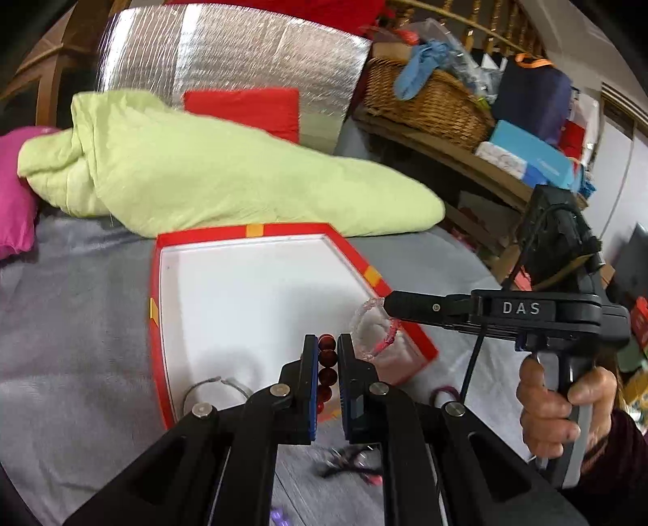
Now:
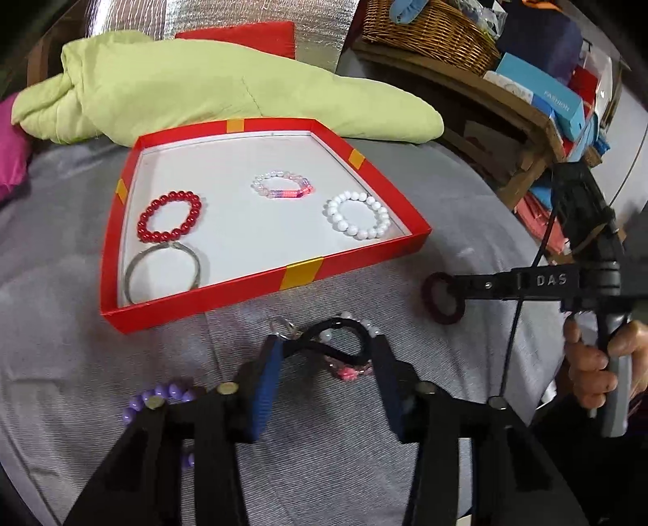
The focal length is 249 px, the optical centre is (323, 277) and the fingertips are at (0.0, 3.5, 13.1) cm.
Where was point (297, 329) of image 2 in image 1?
[339, 454]
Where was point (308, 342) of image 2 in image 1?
[349, 465]
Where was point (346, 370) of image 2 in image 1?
[374, 478]
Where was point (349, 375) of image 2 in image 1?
[377, 481]
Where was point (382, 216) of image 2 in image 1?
[397, 340]
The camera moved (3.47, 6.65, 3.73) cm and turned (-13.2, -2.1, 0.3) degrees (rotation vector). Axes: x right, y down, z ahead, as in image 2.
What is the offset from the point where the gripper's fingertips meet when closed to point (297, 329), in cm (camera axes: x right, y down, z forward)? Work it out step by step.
In image 1: (339, 454)
Lens distortion: too large to triangulate
Depth ~ 15.8 cm
Right of the camera = (x - centre x) * depth / focal length = (297 - 323) * 15.8 / 249 = -1.6 cm
Down from the camera = (y - centre y) * depth / focal length = (329 - 277) * 15.8 / 249 = 3.3 cm
Offset = (right, down, depth) - fingertips = (-1.6, 3.3, 15.8) - (0.0, 3.5, 13.1) = (-1.6, -0.2, 2.7) cm
Between the fingers? no
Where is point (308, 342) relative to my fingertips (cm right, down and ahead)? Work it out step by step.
In image 1: (349, 465)
Lens distortion: too large to triangulate
Depth ~ 14.0 cm
Right of the camera = (x - centre x) * depth / focal length = (308 - 323) * 14.0 / 249 = -0.8 cm
Down from the camera = (y - centre y) * depth / focal length = (342 - 277) * 14.0 / 249 = 3.7 cm
Offset = (right, down, depth) - fingertips = (-0.8, 3.7, 14.0) - (0.0, 3.5, 13.1) = (-0.8, 0.2, 0.9) cm
Between the fingers? maybe
